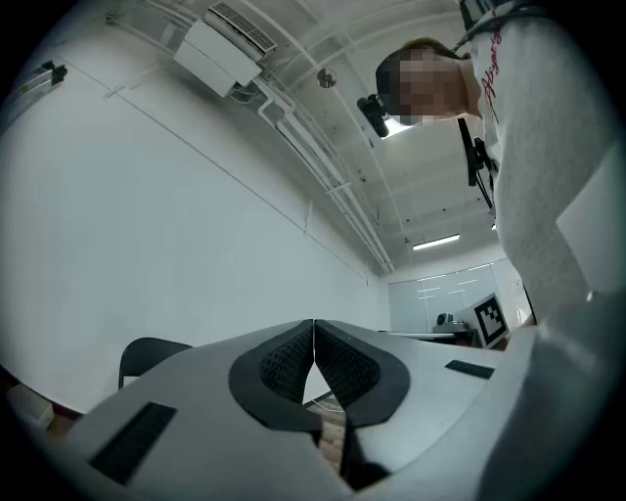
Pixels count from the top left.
[INFO] farther one between point x=278, y=314 and point x=305, y=276: Point x=305, y=276
[INFO] point x=339, y=216 range from camera: 2.9 m
[INFO] camera range to point x=396, y=268: 4.3 m
[INFO] point x=263, y=228 → point x=339, y=216 length: 1.9 m
[INFO] point x=236, y=240 z distance from camera: 1.1 m
[INFO] point x=236, y=240 → point x=289, y=250 length: 0.6 m
[INFO] line length point x=396, y=268 to point x=305, y=276: 3.8 m
[INFO] point x=263, y=228 camera range: 1.4 m
